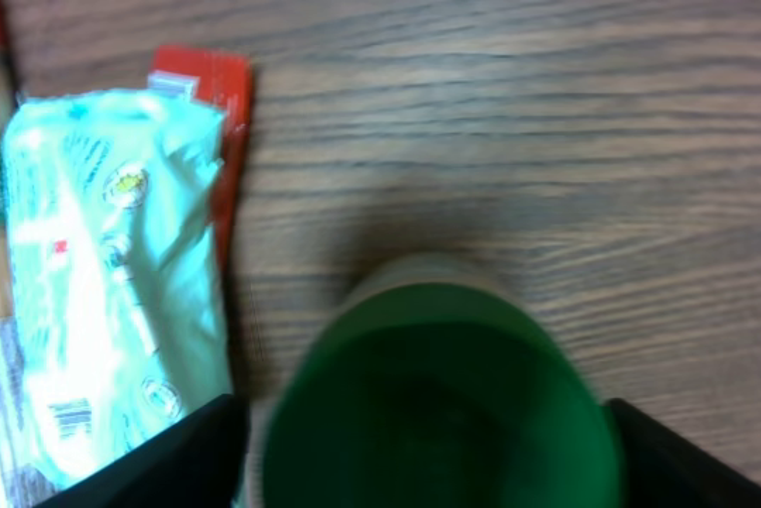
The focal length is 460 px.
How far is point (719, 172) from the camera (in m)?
0.158
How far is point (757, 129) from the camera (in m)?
0.156
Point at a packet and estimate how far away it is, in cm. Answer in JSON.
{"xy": [112, 160], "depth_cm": 11.6}
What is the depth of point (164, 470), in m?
0.066
